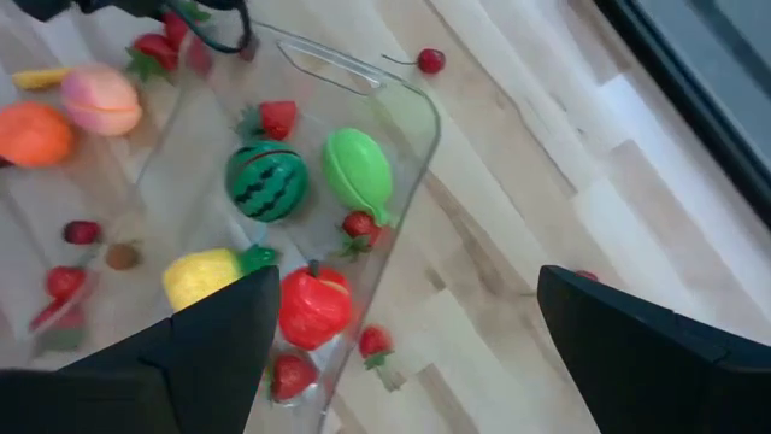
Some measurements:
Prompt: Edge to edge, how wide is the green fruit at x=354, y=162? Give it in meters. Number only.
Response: 0.047

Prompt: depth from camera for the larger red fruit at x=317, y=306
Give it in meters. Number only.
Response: 0.269

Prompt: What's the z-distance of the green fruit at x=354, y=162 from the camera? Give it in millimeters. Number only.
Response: 298

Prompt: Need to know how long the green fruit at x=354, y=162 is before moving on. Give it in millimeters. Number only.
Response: 80

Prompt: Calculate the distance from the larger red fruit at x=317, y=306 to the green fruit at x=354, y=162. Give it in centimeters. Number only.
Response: 10.9

